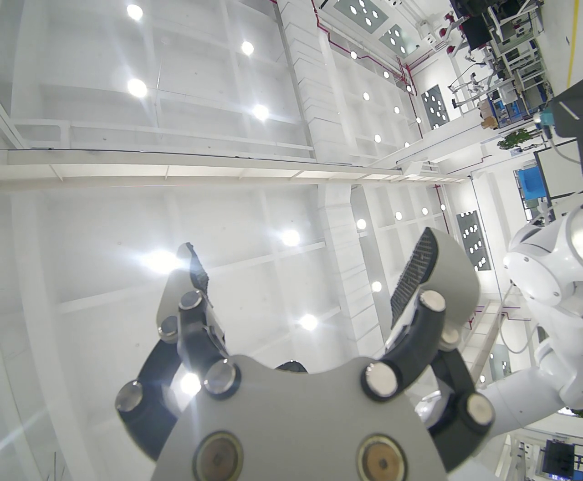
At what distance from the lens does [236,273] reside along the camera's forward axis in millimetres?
2521

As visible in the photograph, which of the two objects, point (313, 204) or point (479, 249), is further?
point (479, 249)

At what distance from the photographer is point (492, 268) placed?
6098mm

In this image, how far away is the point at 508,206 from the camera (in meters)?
5.70

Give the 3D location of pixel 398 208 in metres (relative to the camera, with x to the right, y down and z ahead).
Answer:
(2.587, -0.442, 5.368)

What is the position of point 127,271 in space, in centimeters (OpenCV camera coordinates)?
(-152.9, 41.3, 192.6)

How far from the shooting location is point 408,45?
6562 millimetres

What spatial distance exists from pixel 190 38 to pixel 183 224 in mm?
2420

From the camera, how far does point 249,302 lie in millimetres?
2551

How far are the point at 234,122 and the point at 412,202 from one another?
202.77 inches

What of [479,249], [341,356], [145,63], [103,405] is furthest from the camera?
[479,249]

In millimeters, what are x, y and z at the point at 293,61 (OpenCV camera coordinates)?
(-10, -2694, 3487)

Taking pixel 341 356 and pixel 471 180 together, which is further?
pixel 471 180

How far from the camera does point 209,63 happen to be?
2.84 meters

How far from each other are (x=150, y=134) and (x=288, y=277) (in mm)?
2259

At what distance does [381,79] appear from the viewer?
6.38 m

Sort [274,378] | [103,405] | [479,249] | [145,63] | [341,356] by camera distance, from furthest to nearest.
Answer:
1. [479,249]
2. [341,356]
3. [145,63]
4. [103,405]
5. [274,378]

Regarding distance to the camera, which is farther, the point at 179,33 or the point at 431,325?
the point at 179,33

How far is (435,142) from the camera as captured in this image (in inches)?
174.87

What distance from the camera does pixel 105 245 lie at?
1889 mm

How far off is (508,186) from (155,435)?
8.21 meters

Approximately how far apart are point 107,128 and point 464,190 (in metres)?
8.43

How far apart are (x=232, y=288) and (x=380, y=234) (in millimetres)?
3309
